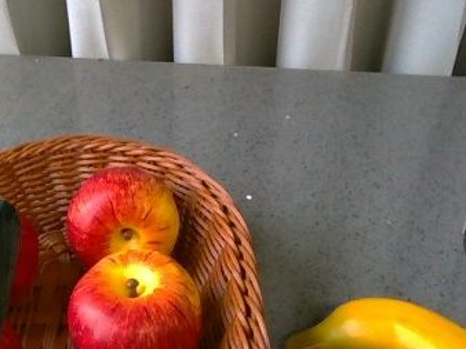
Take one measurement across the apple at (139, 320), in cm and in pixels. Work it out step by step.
Physical span ≈ 6.8 cm
Edge pixels: (68, 320), (200, 320)
Span in pixels = 200 − 68 = 132 px
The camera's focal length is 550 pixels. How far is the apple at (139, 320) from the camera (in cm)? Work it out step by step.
Depth = focal length × physical span / span in pixels = 550 × 6.8 / 132 = 28.3 cm
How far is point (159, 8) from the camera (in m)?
0.70
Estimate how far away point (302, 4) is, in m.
0.64
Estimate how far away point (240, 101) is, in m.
0.62
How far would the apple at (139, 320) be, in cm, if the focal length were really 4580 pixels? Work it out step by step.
Depth = focal length × physical span / span in pixels = 4580 × 6.8 / 132 = 235.9 cm
